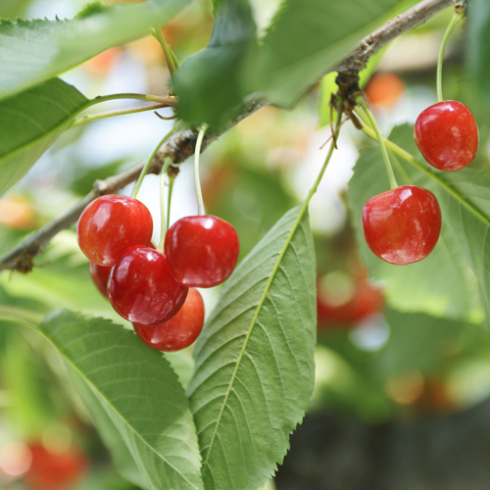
I need the width of the dark red cherry at (x=402, y=224). No need to be exact.
Maybe 0.02 m.

